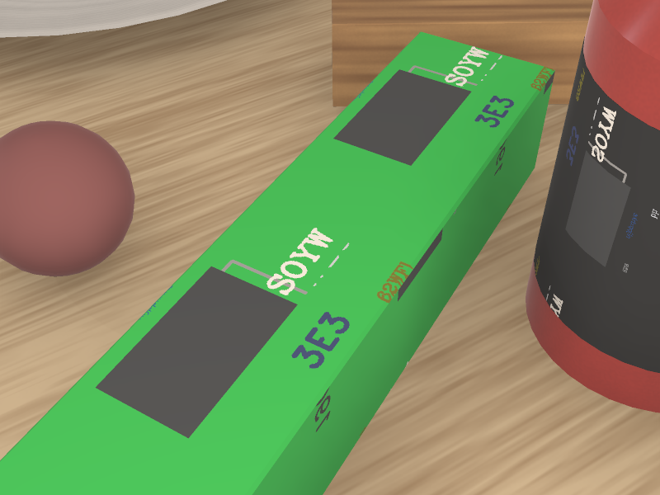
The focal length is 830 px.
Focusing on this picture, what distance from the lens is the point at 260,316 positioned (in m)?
0.176

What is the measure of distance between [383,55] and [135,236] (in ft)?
0.339

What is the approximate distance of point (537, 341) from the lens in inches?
8.62

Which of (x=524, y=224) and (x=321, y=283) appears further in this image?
(x=524, y=224)

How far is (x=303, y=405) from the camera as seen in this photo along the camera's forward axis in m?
0.160

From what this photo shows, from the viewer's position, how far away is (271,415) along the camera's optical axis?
0.158m

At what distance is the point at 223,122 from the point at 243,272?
0.117m

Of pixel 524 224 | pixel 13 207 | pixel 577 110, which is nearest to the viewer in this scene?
pixel 577 110

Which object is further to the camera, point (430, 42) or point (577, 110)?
point (430, 42)

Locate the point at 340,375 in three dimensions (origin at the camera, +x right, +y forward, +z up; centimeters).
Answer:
(0.2, 16.7, -2.6)

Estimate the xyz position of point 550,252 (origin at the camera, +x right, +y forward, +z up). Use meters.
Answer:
(0.054, 0.201, -0.001)

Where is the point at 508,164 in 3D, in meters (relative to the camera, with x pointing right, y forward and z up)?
(0.050, 0.234, 0.023)

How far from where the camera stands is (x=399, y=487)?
0.189 meters

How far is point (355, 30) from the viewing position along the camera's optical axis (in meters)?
0.274

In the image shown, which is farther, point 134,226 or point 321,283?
point 134,226

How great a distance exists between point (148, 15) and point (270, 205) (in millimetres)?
143

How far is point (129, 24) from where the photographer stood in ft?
0.996

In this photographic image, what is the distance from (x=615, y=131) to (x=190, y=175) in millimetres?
147

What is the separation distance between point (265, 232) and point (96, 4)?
0.601 feet

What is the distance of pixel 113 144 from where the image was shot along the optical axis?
28.1cm

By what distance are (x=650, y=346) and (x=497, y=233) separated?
0.229 ft

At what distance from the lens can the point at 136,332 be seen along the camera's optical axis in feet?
0.567

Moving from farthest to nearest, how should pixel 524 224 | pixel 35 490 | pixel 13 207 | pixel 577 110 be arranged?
1. pixel 524 224
2. pixel 13 207
3. pixel 577 110
4. pixel 35 490
